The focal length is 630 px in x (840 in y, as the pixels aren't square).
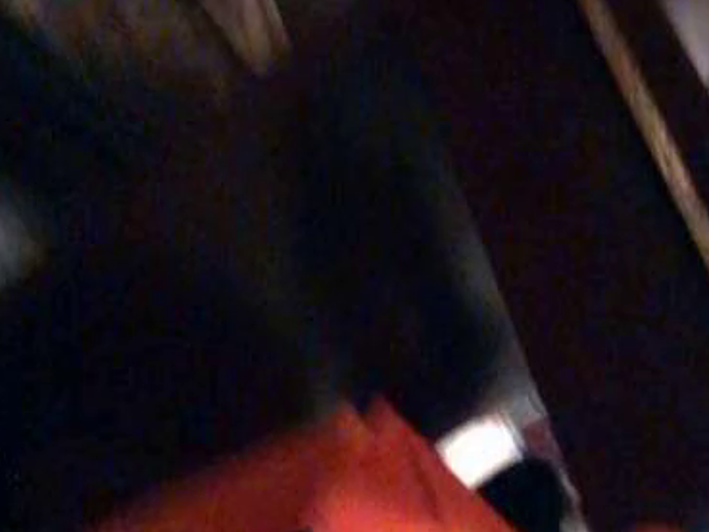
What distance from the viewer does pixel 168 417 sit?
1.672 ft

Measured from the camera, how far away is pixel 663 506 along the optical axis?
0.36 meters

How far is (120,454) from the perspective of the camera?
1.691ft

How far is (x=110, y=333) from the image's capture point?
0.55 metres

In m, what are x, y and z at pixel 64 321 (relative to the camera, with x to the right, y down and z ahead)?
(-0.247, 0.038, 0.569)

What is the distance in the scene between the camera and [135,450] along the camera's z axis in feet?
1.68

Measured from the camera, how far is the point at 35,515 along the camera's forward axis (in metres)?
0.52

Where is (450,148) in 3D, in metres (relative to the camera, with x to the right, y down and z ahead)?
(0.078, -0.070, 0.504)

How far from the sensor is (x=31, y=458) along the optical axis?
54.2 cm

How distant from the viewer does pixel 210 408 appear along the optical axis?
1.642 feet

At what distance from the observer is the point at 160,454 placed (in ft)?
1.66
